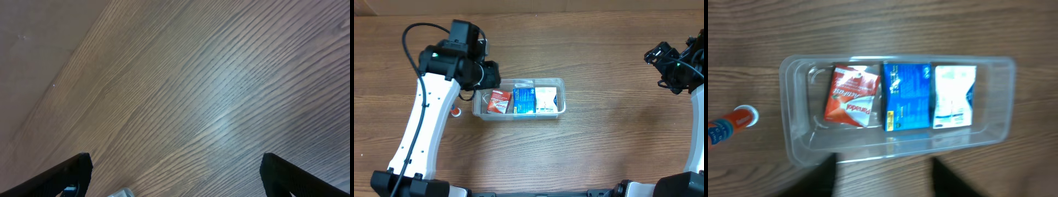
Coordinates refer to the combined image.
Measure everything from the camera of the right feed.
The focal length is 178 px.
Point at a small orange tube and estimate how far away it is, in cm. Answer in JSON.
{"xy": [724, 127], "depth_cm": 20.3}
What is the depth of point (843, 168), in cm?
32.8
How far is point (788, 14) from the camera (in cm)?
26.7
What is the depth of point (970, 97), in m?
0.313
